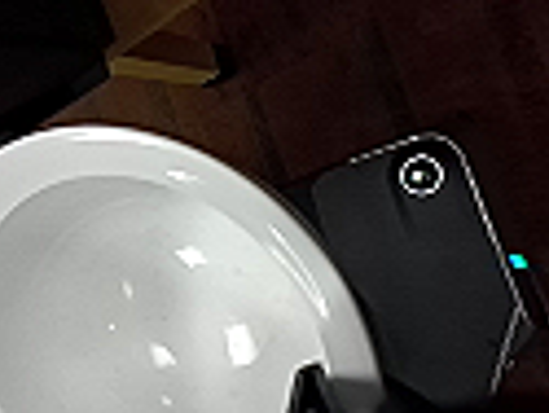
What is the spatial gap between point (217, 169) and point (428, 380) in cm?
54.5

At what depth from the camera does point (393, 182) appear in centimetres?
53.9

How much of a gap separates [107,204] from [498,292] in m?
0.483

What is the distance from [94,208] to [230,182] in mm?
61

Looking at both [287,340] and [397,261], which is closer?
[287,340]

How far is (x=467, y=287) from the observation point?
0.500m

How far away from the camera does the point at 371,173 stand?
1.825 ft

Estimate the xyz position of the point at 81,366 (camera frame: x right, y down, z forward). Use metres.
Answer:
(-0.079, 0.066, 0.164)

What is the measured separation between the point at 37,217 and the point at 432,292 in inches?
19.54

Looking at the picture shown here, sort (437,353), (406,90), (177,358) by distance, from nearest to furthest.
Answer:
(177,358) → (437,353) → (406,90)

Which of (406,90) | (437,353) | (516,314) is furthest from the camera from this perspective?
(406,90)

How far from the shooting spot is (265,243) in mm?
120

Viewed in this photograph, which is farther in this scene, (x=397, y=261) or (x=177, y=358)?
(x=397, y=261)

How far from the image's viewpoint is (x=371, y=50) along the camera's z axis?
81.2cm

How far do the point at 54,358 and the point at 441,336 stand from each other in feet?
1.615

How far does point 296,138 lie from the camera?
0.938 meters

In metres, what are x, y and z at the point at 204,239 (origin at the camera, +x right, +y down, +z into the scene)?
(-0.026, 0.012, 0.149)

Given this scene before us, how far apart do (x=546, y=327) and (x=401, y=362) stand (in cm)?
19.0

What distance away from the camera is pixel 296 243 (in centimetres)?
11.7

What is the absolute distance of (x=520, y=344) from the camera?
47.7cm

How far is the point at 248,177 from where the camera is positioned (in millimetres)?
120

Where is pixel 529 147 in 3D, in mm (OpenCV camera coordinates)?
(453, -106, 697)

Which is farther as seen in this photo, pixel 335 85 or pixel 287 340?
pixel 335 85
